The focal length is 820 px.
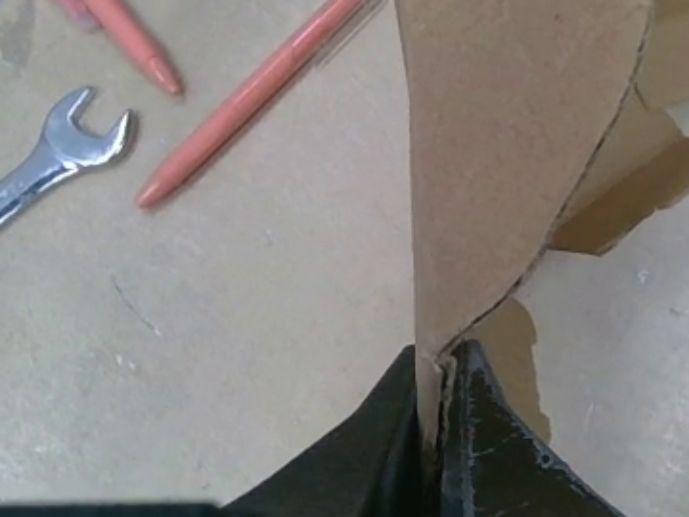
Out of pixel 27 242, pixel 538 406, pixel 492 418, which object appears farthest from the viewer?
pixel 27 242

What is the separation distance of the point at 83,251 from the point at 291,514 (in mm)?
282

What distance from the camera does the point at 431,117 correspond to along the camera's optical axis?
11.9 cm

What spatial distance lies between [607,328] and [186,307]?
0.17 metres

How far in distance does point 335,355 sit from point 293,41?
13.1cm

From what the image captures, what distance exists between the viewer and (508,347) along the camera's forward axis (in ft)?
1.06

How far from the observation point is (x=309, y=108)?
349mm

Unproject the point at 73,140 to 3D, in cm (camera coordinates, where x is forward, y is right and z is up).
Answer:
(34.6, -10.5, 4.7)

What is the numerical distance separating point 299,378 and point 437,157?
8.74 inches

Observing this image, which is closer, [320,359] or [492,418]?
[492,418]

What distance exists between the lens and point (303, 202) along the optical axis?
0.34 metres

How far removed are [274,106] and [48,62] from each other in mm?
93

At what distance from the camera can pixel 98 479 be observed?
0.33 m

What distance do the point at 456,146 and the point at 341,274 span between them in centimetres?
21.9

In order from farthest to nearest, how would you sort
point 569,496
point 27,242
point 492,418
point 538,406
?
point 27,242 > point 538,406 > point 492,418 > point 569,496

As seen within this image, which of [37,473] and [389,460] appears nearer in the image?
[389,460]

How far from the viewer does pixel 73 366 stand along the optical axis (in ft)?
1.10

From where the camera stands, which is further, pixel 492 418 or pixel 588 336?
pixel 588 336

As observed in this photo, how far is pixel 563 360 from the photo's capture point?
0.33 m

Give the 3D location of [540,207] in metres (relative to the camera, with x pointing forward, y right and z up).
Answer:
(0.116, 0.028, 0.007)

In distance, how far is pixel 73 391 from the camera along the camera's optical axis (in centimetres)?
33.5

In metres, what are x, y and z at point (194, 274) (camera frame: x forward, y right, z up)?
(0.340, -0.057, -0.006)

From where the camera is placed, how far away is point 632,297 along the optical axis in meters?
0.33
